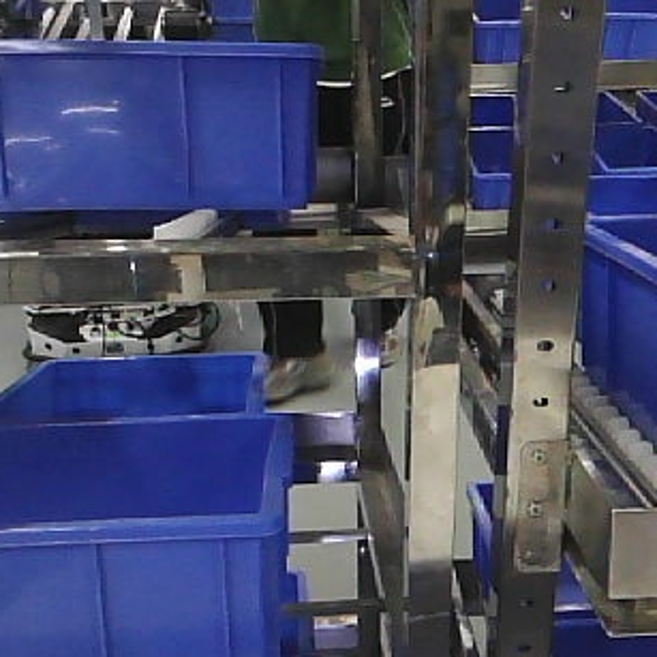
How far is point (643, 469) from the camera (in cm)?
91.2
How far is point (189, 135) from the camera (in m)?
1.125
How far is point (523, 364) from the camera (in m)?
0.833
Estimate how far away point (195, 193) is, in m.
1.131
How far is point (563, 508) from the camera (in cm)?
88.7
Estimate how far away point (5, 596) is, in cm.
85.4
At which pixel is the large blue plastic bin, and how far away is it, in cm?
(22, 568), 84.7 cm
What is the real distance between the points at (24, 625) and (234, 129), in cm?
56.2
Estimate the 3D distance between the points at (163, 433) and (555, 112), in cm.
60.1
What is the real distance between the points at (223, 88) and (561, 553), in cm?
60.6
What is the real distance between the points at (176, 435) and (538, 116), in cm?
58.3
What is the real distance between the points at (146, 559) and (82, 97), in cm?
53.8
